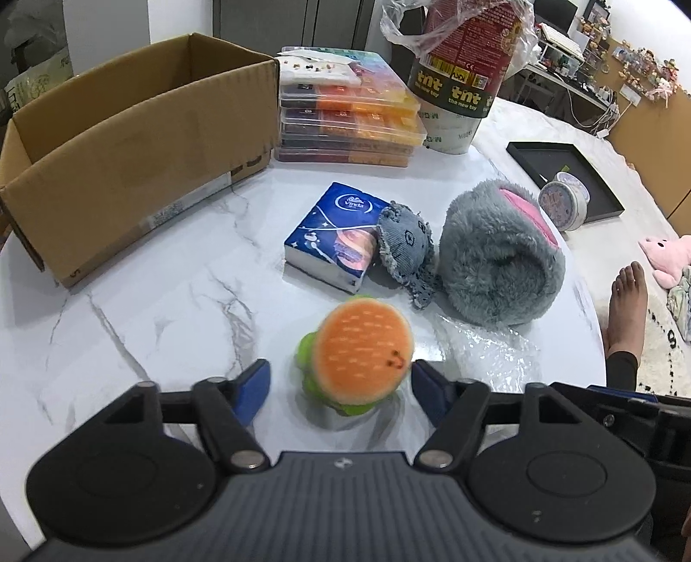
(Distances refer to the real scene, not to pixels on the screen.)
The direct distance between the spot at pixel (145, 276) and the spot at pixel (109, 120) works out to 4.2 inches.
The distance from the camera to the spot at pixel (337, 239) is 7.8 inches.
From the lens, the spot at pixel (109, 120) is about 4.8 inches away.
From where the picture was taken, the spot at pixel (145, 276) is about 7.4 inches away.
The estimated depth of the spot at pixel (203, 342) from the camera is 6.7 inches.
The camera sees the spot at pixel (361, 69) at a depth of 11.3 inches.
